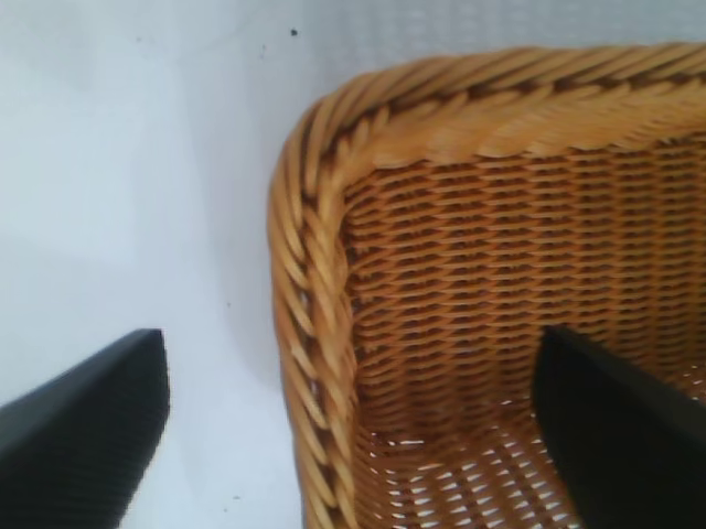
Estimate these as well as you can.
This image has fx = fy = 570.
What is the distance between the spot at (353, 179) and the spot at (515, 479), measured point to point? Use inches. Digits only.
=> 5.5
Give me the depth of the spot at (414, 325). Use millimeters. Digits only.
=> 233
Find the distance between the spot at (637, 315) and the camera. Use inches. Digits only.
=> 10.4
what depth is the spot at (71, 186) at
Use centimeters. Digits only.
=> 20.3
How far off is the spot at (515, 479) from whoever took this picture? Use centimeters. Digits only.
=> 23.5
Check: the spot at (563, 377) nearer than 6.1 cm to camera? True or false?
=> false
